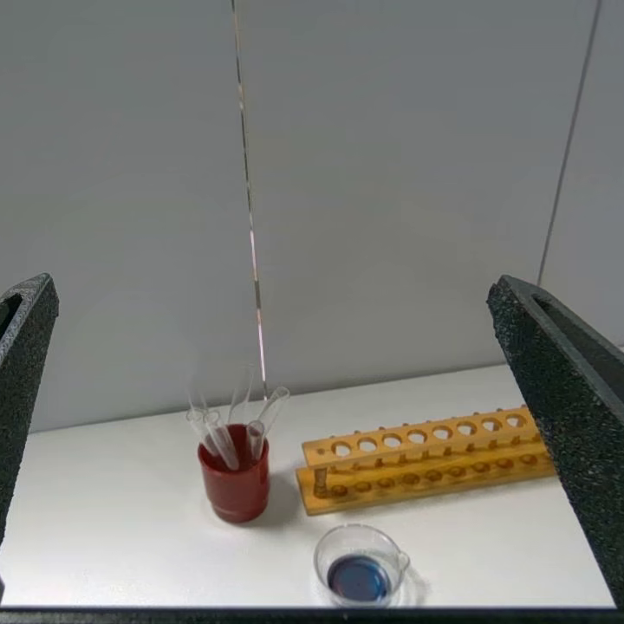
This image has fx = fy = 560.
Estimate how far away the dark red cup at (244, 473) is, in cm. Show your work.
Real span ≈ 7.3 cm
Edge pixels: (203, 473), (268, 473)
Apparent span = 268 - 203 = 65 px
Distance from the camera = focal length × real span / apparent span = 560 × 7.3 / 65 = 62.9 cm
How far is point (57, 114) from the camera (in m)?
0.61
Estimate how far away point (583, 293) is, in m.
0.80
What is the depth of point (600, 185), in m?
0.72
